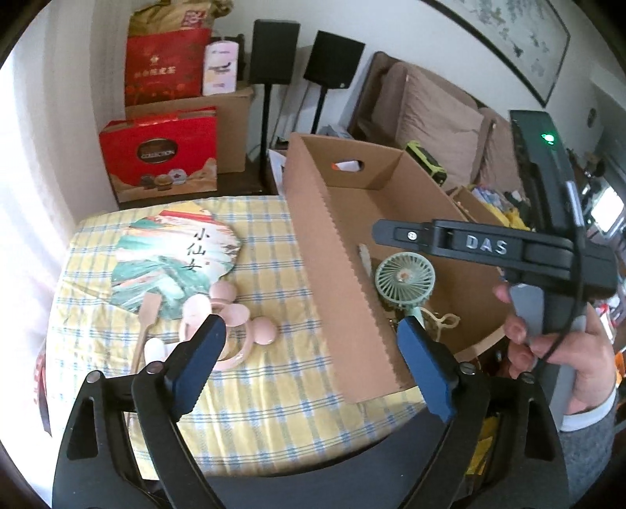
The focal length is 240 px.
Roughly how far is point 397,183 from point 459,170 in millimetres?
727

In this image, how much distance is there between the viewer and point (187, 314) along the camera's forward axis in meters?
0.223

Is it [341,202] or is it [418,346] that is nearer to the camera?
[418,346]

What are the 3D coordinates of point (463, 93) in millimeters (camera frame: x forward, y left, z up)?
(848, -773, 808)

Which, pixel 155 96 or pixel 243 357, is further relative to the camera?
pixel 155 96

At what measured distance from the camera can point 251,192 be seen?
68.8 cm

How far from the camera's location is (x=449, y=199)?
35.1 centimetres

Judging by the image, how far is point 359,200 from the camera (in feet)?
1.531

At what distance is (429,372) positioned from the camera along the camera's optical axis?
0.078 metres

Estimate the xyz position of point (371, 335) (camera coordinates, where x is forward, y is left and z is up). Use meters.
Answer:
(0.181, -0.048, -0.066)

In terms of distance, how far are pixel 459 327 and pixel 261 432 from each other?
0.321 m

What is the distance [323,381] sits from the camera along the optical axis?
0.242 meters

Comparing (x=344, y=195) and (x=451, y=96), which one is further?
(x=451, y=96)

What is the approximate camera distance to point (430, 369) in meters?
0.078

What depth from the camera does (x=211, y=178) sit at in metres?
0.620

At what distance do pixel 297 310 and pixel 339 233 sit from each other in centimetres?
11.8

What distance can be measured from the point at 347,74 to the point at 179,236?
0.847 m

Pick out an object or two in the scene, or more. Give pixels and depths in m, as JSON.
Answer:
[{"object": "checked tablecloth", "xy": [274, 392], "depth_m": 0.222}, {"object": "cardboard box", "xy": [337, 274], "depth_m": 0.238}]
